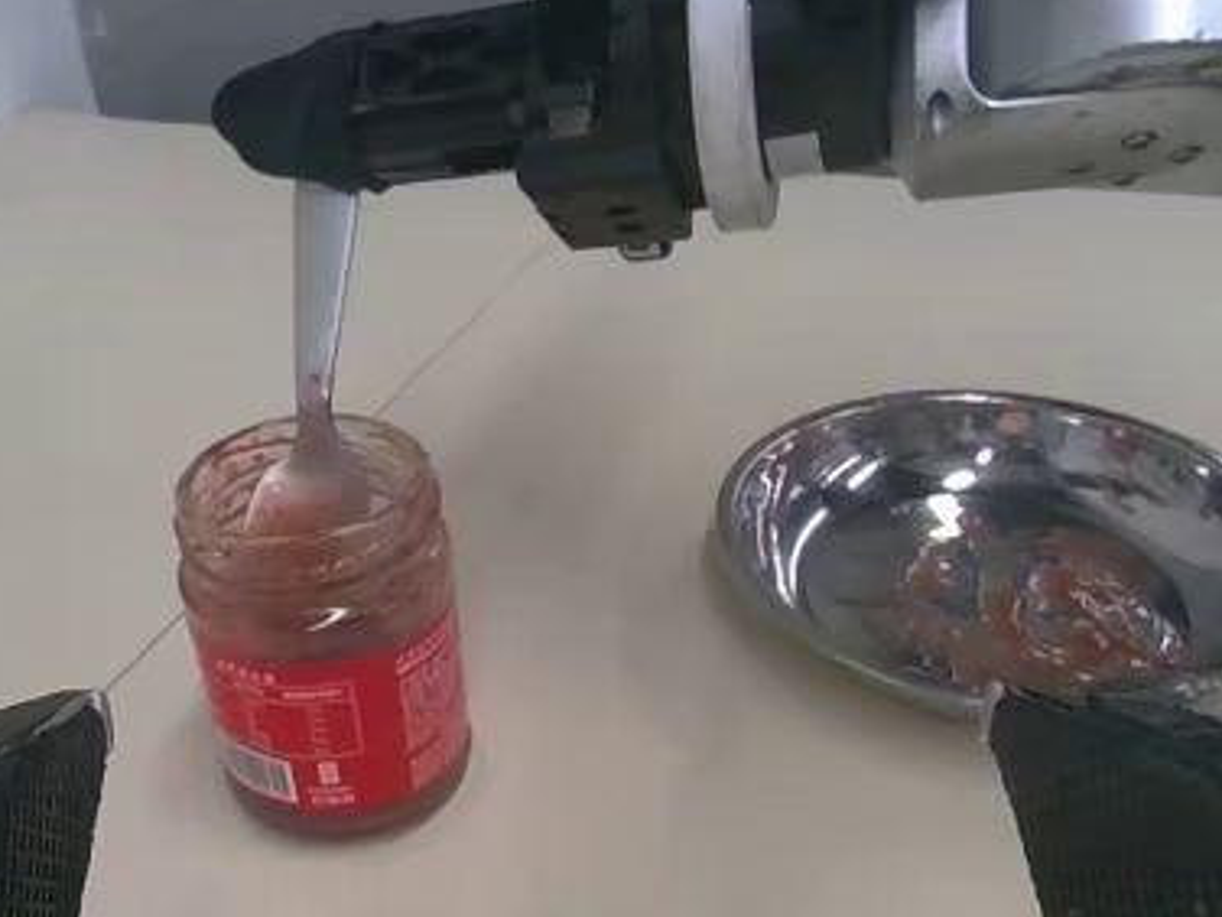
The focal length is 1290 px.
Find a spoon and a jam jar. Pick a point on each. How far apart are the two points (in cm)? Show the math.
Spoon: at (310, 492), depth ≈ 27.6 cm
Jam jar: at (326, 632), depth ≈ 27.0 cm
Difference in the image plane ≈ 3.0 cm
Depth difference = 27.6 − 27.0 = 0.6 cm
Total distance = √(difference in the image plane² + depth difference²) = √(3.0² + 0.6²) = 3.1 cm
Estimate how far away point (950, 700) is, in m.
0.306
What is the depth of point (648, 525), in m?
0.385
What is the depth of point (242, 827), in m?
0.302
